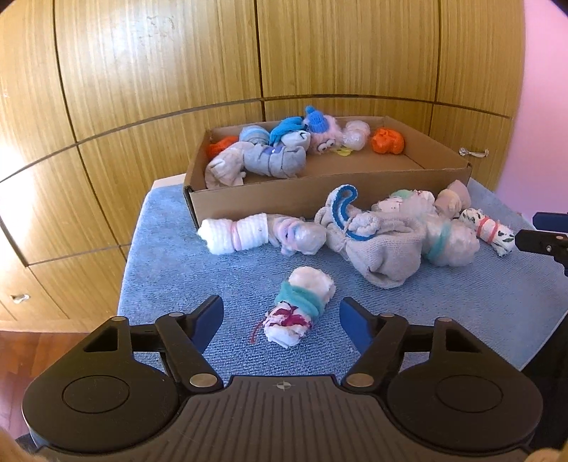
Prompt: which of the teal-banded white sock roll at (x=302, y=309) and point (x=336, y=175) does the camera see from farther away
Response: point (x=336, y=175)

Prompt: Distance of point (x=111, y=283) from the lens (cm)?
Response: 57.2 cm

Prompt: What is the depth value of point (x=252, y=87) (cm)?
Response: 36.5 cm

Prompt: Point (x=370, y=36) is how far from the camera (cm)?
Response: 32.1 cm

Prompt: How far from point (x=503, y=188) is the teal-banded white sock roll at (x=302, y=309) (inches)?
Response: 30.7 in

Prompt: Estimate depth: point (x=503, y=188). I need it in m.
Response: 0.560 m

